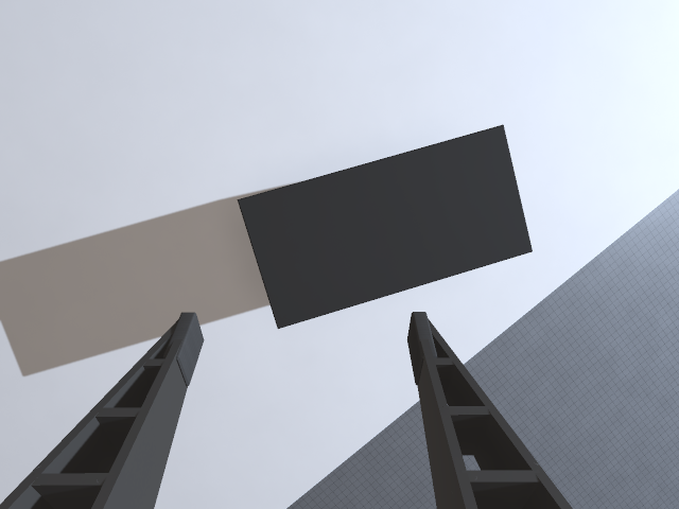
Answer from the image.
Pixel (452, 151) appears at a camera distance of 25.9 cm.
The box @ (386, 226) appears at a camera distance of 25.9 cm.
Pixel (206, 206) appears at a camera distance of 33.3 cm.
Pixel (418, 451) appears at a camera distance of 106.7 cm.
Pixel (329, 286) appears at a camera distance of 26.0 cm.
